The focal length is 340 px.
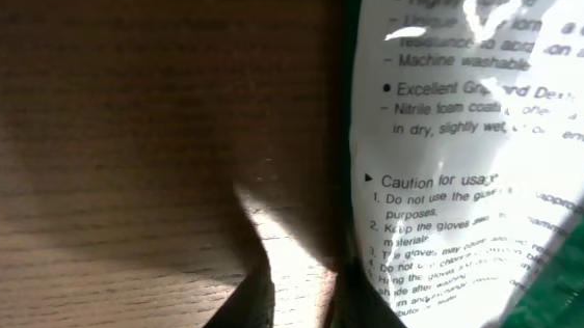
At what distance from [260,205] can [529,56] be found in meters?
0.072

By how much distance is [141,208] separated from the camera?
0.080m

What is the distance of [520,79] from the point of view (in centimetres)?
7.7

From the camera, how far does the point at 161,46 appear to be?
0.065 m

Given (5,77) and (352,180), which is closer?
(5,77)

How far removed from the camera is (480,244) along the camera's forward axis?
10.3 centimetres

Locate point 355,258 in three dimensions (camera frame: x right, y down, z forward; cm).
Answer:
(1.8, 2.7, 9.5)

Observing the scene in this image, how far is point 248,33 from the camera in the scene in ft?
0.218

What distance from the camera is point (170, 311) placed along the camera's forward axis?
0.097 metres

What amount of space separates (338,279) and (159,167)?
0.206 feet

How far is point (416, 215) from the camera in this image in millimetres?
89

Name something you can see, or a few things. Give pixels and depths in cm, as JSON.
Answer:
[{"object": "packet", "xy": [465, 130], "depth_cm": 8.1}]

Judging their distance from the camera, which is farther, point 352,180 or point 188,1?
point 352,180

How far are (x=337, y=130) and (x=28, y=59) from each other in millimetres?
62

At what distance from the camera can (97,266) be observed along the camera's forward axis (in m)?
0.085

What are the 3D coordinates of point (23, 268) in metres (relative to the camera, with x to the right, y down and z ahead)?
(-0.064, 0.025, 0.081)
